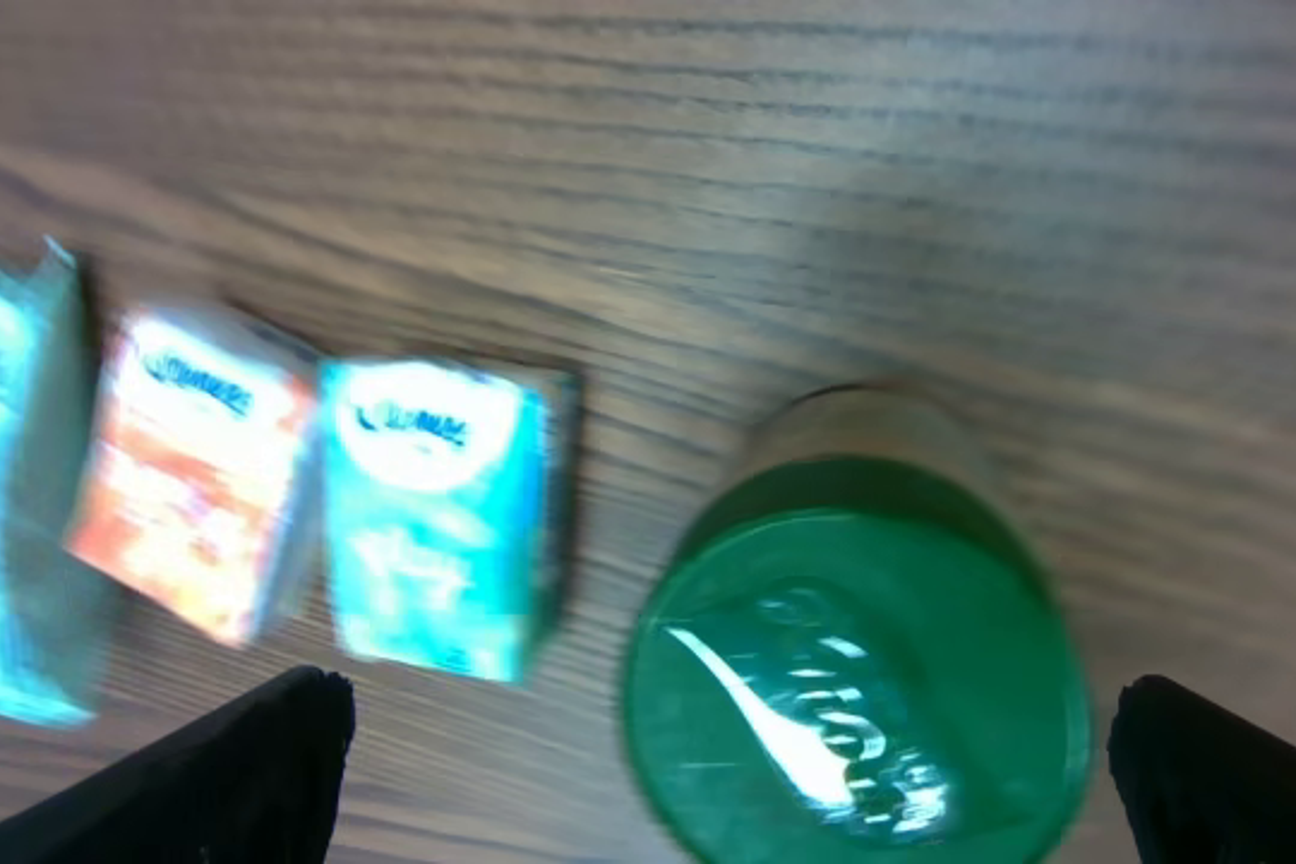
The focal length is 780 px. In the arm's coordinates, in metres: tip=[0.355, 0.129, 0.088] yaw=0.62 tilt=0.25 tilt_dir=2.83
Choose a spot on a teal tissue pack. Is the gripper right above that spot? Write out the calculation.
Teal tissue pack: at (442, 572)
Going straight down, the gripper lands at: (758, 667)
Error right in the image ≈ -0.081 m
Error up in the image ≈ -0.017 m (as if seen from straight overhead; perspective puts the point's pixel above the landing spot)
Image right, in the arm's axes = (cos(yaw), sin(yaw)) = (cos(0.62), sin(0.62)) = (0.814, 0.581)
Image up, in the arm's axes = (-sin(yaw), cos(yaw)) = (-0.581, 0.814)
Move = error right * image right + error up * image up = -0.081 * (0.814, 0.581) + (-0.017) * (-0.581, 0.814) = (-0.056, -0.061) m
Target = tip + move = (0.355, 0.129) + (-0.056, -0.061) = (0.299, 0.068) m
Distance to move = sqrt((-0.056)^2 + (-0.061)^2) = 0.083 m
Lined up (within 0.02 m)? 0.083 >= 0.02, so no
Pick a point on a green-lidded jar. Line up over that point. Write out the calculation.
Green-lidded jar: at (858, 709)
Going straight down, the gripper lands at: (758, 667)
Error right in the image ≈ 0.014 m
Error up in the image ≈ -0.005 m
Image right, in the arm's axes = (cos(yaw), sin(yaw)) = (cos(0.62), sin(0.62)) = (0.814, 0.581)
Image up, in the arm's axes = (-sin(yaw), cos(yaw)) = (-0.581, 0.814)
Move = error right * image right + error up * image up = 0.014 * (0.814, 0.581) + (-0.005) * (-0.581, 0.814) = (0.014, 0.004) m
Target = tip + move = (0.355, 0.129) + (0.014, 0.004) = (0.369, 0.133) m
Distance to move = sqrt(0.014^2 + 0.004^2) = 0.015 m
Lined up before the move (within 0.02 m)? 0.015 < 0.02, so yes
